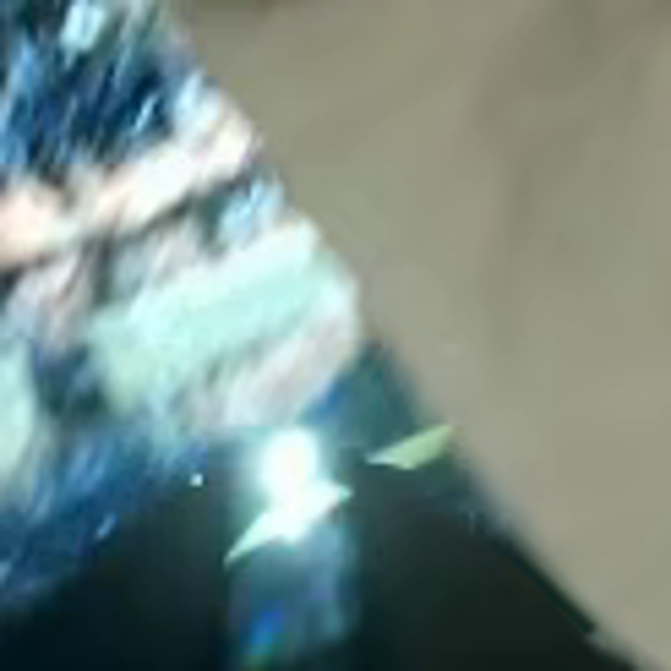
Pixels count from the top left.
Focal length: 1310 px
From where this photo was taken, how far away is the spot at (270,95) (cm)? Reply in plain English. The spot at (270,95) is at a depth of 25.3 centimetres.
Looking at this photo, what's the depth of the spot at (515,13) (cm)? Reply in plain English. The camera sees the spot at (515,13) at a depth of 25.9 centimetres.
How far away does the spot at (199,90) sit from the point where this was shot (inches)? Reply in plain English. The range from the camera to the spot at (199,90) is 9.8 inches.
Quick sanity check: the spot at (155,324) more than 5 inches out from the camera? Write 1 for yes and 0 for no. 1
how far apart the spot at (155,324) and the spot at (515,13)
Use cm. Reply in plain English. The spot at (515,13) lies at a distance from the spot at (155,324) of about 9.5 centimetres.
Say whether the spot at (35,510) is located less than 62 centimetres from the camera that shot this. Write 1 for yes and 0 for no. 1
